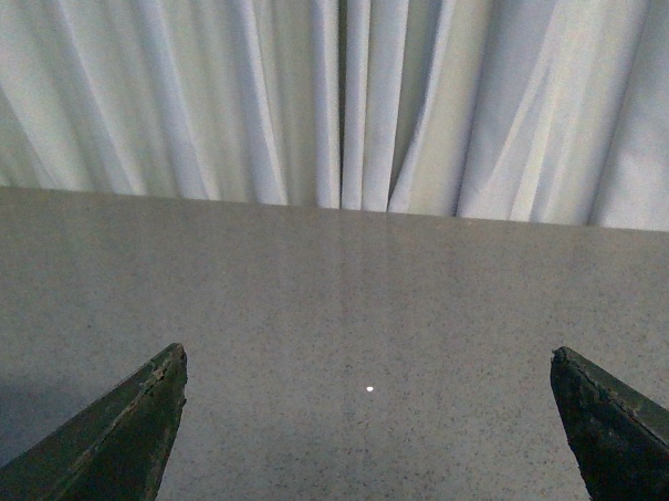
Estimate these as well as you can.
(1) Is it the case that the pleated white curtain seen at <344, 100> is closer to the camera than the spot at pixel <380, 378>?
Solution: No
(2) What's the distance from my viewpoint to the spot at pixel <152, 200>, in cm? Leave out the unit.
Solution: 73.3
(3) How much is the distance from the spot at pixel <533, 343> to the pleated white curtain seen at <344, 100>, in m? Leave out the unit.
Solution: 0.380
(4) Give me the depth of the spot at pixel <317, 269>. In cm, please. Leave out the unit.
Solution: 54.1
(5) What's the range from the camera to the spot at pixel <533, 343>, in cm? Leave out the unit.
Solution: 41.4
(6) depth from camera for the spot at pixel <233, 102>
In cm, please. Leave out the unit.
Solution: 63.7
